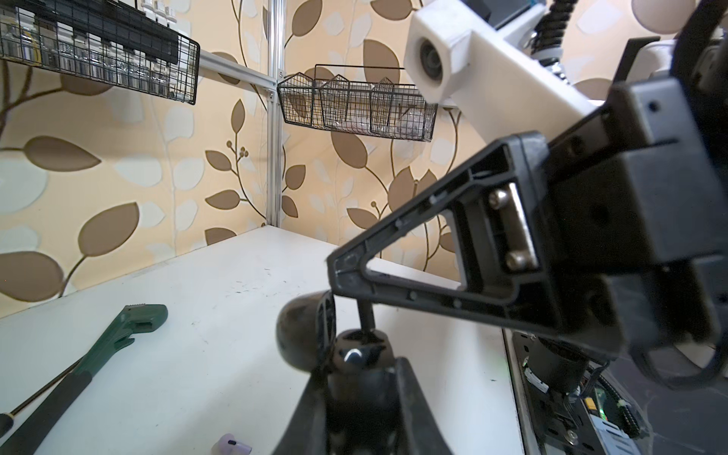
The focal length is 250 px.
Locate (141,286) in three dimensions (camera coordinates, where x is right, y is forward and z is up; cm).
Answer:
(-41.4, 47.3, -10.3)

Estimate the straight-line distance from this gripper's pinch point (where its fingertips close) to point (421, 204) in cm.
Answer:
6.4

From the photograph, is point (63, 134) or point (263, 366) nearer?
point (263, 366)

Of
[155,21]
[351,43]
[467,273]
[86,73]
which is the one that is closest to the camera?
[467,273]

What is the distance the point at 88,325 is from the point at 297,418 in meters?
0.504

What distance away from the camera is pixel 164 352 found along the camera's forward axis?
347 mm

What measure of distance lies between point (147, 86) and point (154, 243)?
33.9cm

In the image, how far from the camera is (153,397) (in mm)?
292

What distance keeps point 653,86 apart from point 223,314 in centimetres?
51.2

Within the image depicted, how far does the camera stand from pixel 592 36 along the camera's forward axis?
50.7 centimetres

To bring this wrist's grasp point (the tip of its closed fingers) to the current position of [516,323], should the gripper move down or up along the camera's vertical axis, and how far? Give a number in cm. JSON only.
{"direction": "up", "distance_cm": 2.0}

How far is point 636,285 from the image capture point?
0.212 ft

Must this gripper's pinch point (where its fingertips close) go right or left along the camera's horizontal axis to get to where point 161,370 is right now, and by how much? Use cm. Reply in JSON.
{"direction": "left", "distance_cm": 25.7}

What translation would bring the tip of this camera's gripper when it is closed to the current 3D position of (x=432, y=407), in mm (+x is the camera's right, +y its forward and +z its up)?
(89, 232, -166)

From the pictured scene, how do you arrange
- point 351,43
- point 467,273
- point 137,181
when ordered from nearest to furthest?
point 467,273 → point 137,181 → point 351,43

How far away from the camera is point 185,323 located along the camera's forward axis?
0.400 meters

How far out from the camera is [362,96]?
659mm

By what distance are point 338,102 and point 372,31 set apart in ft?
0.609

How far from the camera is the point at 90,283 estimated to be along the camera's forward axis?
47.5cm

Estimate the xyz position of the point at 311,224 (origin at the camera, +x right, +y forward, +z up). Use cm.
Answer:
(-17.6, 86.6, 0.7)

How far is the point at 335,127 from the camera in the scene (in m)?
0.651

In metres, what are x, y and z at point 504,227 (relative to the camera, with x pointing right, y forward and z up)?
(0.051, 0.092, 0.000)

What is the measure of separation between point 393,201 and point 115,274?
2.129 feet

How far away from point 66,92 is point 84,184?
13.7 cm

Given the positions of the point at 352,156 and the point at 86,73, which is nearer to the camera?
the point at 86,73

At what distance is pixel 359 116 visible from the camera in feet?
2.199

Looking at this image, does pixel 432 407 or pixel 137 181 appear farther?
pixel 137 181
